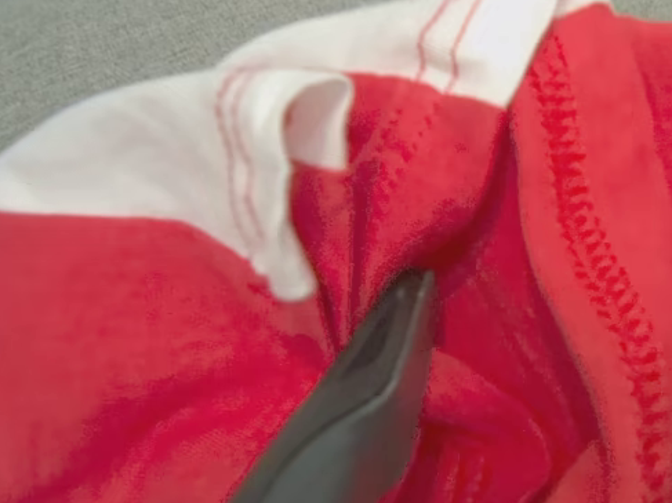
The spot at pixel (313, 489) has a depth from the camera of 74 mm.
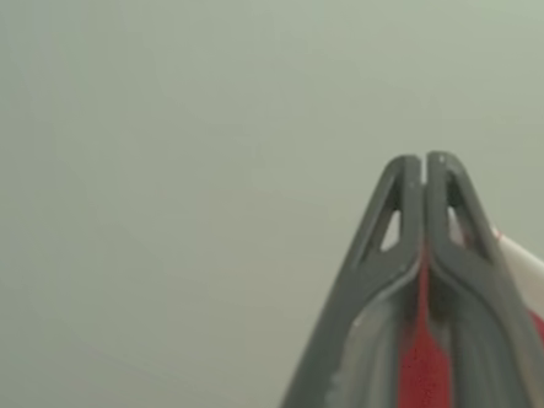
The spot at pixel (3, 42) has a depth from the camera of 385 mm.
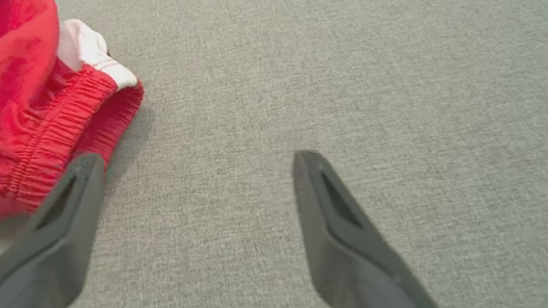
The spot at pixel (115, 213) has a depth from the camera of 219 mm.
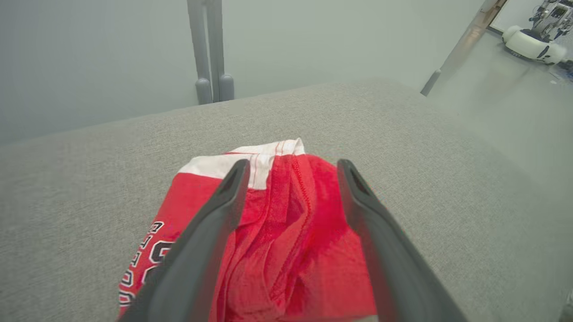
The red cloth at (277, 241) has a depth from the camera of 150 mm.
